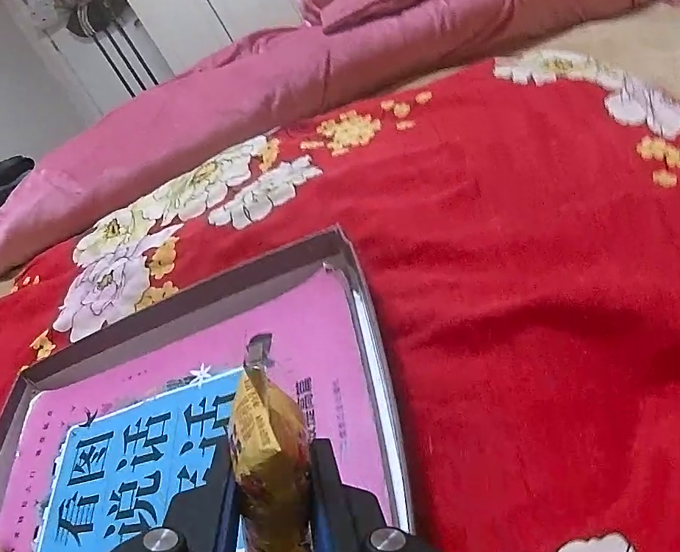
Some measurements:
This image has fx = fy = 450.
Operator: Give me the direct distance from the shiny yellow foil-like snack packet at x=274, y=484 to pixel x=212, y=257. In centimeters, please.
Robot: Close to 29.4 cm.
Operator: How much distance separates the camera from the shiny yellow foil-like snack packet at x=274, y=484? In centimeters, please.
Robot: It's 8.7 cm away.
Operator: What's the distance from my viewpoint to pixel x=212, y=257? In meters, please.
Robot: About 0.360 m from the camera.
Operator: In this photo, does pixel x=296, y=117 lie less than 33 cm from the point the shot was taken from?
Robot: No.
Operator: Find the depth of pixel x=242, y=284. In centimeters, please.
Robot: Somewhere near 29.5 cm.
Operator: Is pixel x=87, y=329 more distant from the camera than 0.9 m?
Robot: No.
